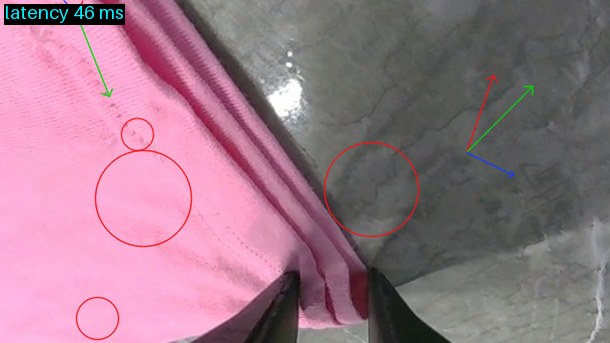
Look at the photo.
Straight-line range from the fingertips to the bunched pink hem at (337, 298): 0.2 in.
